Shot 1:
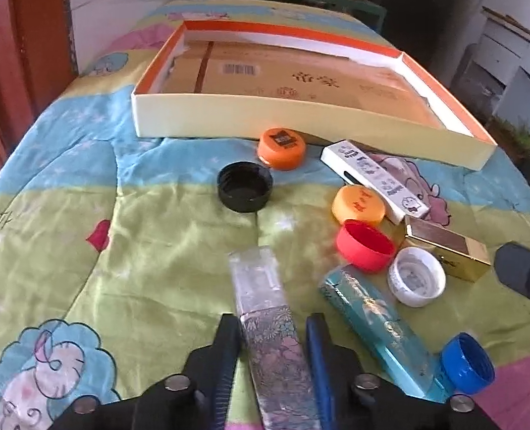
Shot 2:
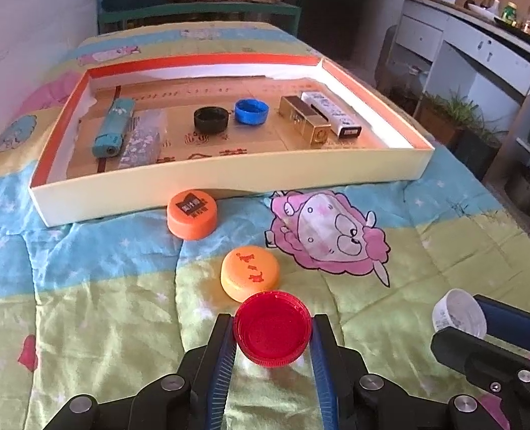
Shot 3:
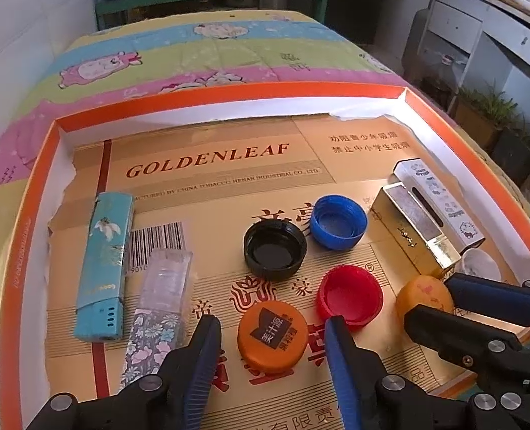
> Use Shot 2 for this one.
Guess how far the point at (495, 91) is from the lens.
1172 millimeters.
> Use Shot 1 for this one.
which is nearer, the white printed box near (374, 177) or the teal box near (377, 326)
The teal box.
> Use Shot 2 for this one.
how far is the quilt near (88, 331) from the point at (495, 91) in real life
1769 millimeters.
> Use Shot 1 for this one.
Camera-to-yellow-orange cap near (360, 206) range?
167 millimeters.
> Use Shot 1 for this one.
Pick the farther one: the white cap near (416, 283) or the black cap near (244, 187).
The black cap.
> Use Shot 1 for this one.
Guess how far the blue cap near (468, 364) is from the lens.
100 millimeters.
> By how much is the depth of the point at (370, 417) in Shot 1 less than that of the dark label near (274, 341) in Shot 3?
57 millimeters.
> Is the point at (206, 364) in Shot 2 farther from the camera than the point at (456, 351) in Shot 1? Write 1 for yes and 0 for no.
0
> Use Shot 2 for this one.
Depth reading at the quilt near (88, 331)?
128 millimeters.
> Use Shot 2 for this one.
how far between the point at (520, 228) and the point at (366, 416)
282 millimeters.
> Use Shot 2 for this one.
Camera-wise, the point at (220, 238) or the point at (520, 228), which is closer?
The point at (220, 238).
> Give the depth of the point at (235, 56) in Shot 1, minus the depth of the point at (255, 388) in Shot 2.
197 millimeters.
